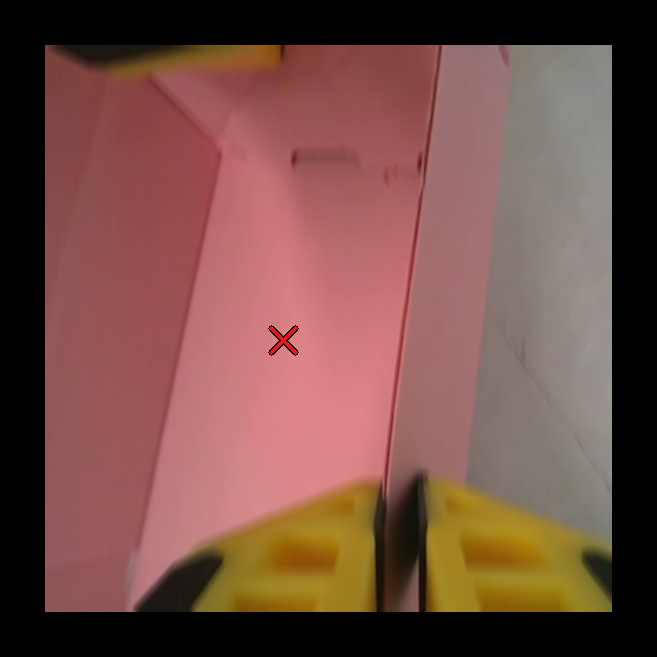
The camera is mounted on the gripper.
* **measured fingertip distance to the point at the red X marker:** 2.9 inches
